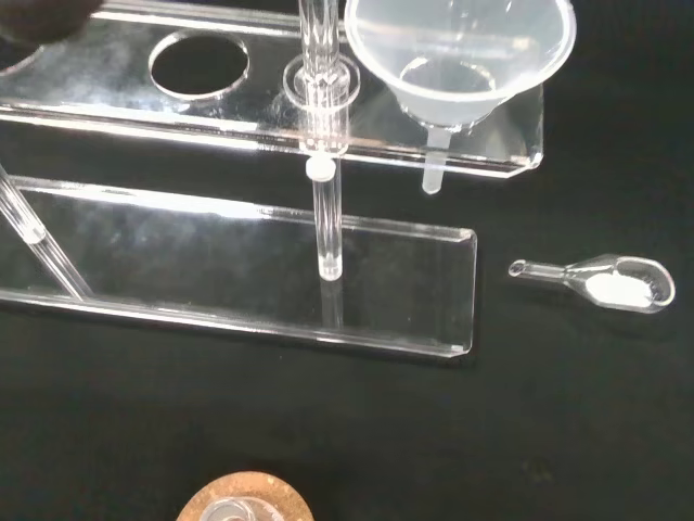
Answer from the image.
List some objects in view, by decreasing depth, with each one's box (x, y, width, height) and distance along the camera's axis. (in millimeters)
- clear glass tube: [0, 166, 91, 134]; 472 mm
- glass weighing scoop: [509, 254, 167, 60]; 449 mm
- clear glass tube: [306, 155, 37, 126]; 317 mm
- clear acrylic rack: [0, 0, 543, 358]; 304 mm
- clear plastic funnel: [345, 0, 231, 129]; 284 mm
- clear glass tube: [299, 0, 40, 77]; 274 mm

